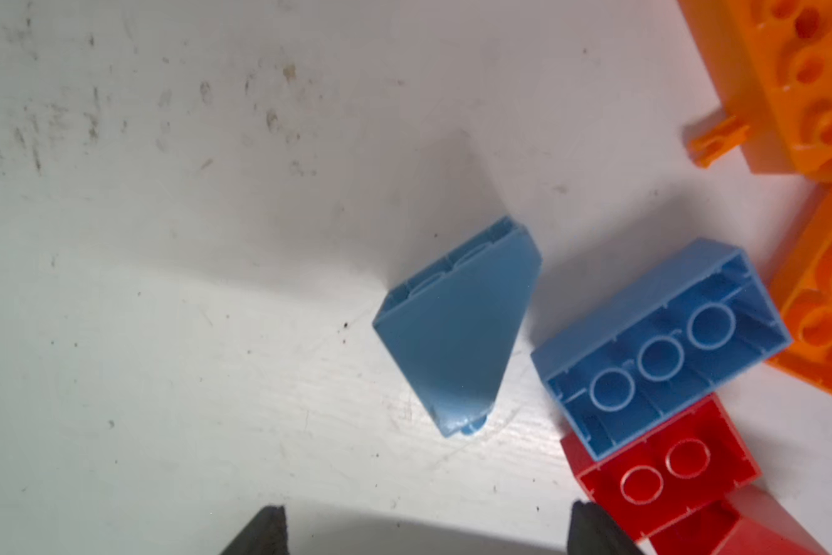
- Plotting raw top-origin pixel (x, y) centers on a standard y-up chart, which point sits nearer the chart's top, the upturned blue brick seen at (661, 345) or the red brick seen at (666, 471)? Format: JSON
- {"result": "the red brick"}
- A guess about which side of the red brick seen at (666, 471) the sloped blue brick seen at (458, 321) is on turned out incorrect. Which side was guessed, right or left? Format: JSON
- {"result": "right"}
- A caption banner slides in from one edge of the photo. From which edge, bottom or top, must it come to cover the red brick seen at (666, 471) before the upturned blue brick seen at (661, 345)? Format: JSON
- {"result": "bottom"}
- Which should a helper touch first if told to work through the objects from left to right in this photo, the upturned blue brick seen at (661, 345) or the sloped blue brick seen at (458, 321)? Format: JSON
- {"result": "the sloped blue brick"}
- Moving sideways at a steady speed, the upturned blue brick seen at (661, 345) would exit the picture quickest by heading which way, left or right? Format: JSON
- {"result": "right"}
